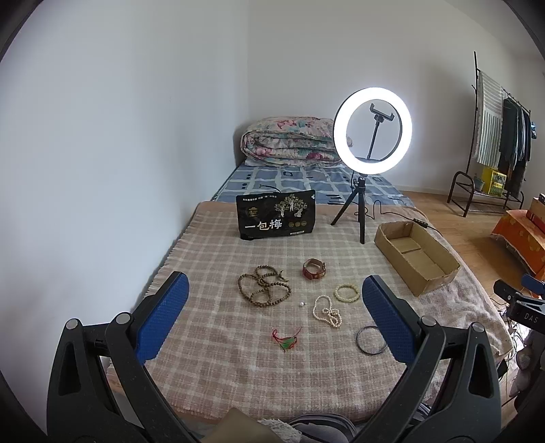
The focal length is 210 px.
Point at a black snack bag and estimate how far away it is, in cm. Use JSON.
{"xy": [267, 214], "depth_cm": 61.8}
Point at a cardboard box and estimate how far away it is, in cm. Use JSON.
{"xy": [422, 262], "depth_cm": 50.2}
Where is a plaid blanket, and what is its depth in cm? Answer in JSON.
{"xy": [220, 359], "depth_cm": 31.0}
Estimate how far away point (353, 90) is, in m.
1.477
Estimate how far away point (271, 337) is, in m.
0.356
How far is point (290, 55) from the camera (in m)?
1.360
